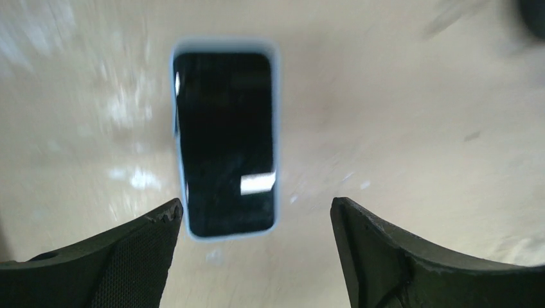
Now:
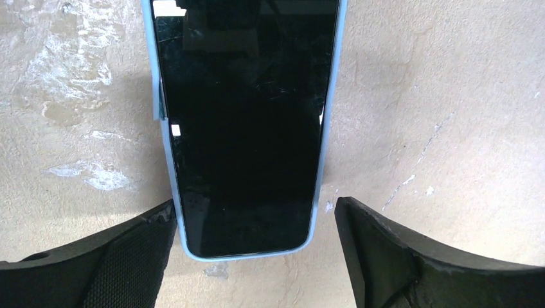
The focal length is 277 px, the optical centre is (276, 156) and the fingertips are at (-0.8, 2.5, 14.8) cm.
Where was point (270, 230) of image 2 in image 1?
[252, 212]
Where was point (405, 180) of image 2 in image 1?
[345, 176]
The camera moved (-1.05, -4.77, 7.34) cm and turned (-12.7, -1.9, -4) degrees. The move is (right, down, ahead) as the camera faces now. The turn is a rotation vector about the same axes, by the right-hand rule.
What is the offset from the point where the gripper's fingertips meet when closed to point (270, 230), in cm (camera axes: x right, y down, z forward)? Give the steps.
In image 1: (252, 212)
Lens distortion: small
With the camera's turn undone = (252, 212) rotated by (12.7, 1.9, 4) degrees = (260, 148)
Shift in y = 148 - 230 = -82 px
Pixels from centre = 148 - 156 = -8 px
Depth = (focal length · move down - pixels from centre · move ahead) / shift = (277 · (-4.77) - (-8) · 7.34) / (-82) = (-1321.29 - (-58.72)) / (-82) = -1262.57 / (-82) = 15.4 cm
Right of the camera = (x - centre x) · depth / focal length = (270 - 276) · 15.4 / 277 = -0.3 cm
Down from the camera = (y - centre y) · depth / focal length = (230 - 156) · 15.4 / 277 = 4.1 cm
Offset = (right, down, depth) - fingertips = (-0.3, 4.1, 15.4) - (-0.8, 2.5, 14.8) = (0.5, 1.6, 0.6) cm
Would the fingertips close on that exact spot? maybe
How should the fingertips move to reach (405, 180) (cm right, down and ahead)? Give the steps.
In image 1: (345, 176)
Lens distortion: small
With the camera's turn undone = (345, 176) rotated by (12.7, 1.9, 4) degrees = (356, 119)
Shift in y = 119 - 180 = -61 px
Pixels from centre = 119 - 156 = -37 px
Depth = (focal length · move down - pixels from centre · move ahead) / shift = (277 · (-4.77) - (-37) · 7.34) / (-61) = (-1321.29 - (-271.58)) / (-61) = -1049.71 / (-61) = 17.2 cm
Right of the camera = (x - centre x) · depth / focal length = (405 - 276) · 17.2 / 277 = 8.0 cm
Down from the camera = (y - centre y) · depth / focal length = (180 - 156) · 17.2 / 277 = 1.5 cm
Offset = (right, down, depth) - fingertips = (8.0, 1.5, 17.2) - (-0.8, 2.5, 14.8) = (8.8, -1.0, 2.4) cm
Would the fingertips close on that exact spot? no
